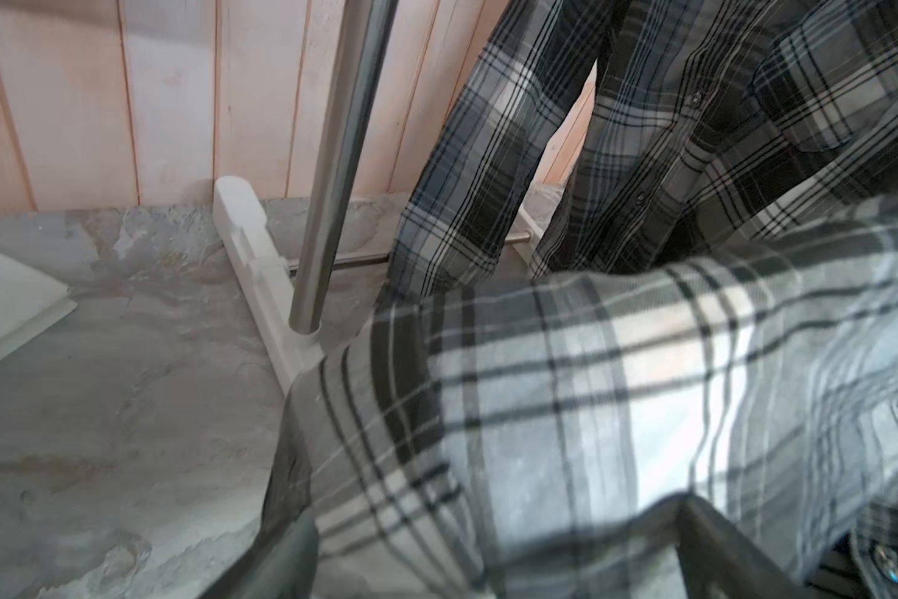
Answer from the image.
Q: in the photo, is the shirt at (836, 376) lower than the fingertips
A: no
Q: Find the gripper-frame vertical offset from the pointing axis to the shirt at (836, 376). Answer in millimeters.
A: 21 mm up
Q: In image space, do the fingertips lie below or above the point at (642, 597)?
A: above
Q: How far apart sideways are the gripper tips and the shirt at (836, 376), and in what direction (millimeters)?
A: 86 mm right
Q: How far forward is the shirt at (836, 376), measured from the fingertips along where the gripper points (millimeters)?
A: 21 mm
